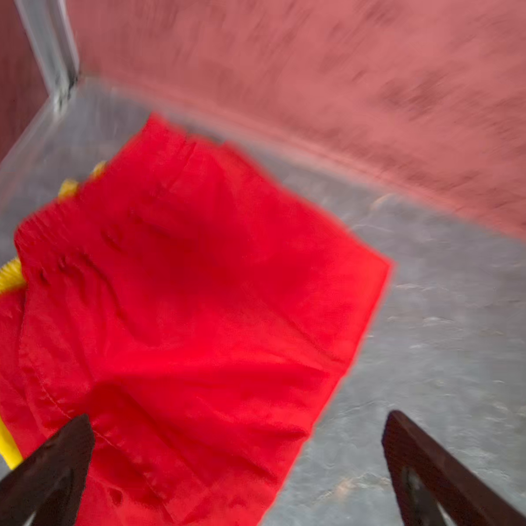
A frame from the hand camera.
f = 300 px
Query: Determine whether the gripper is lined up with the red fabric at pixel (197, 300) to a tolerance of 3.8 cm.
Options: No | Yes
Result: No
Query: Determine if the end effector, advanced 12 cm along its pointing direction, would still be short of the red fabric at pixel (197, 300).
Options: Yes | No
Result: Yes
